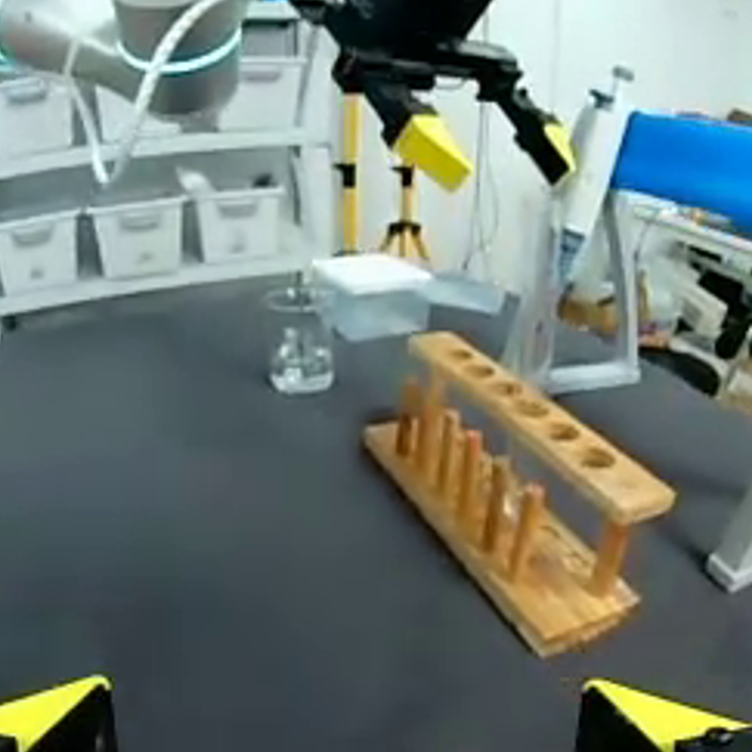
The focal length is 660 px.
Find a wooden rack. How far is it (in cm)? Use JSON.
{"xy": [555, 586], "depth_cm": 34.0}
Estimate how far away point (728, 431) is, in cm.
52.9
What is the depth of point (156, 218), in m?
1.766
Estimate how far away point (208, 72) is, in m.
0.441
